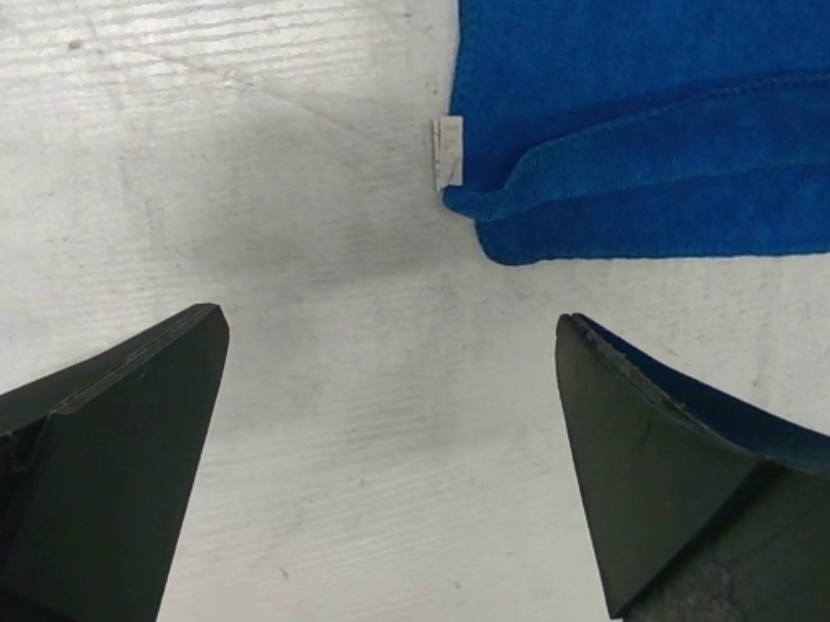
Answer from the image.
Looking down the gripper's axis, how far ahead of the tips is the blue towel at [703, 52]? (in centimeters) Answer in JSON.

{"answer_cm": 12.4}

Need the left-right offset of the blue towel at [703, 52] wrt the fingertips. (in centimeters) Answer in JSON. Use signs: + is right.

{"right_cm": 10.9}

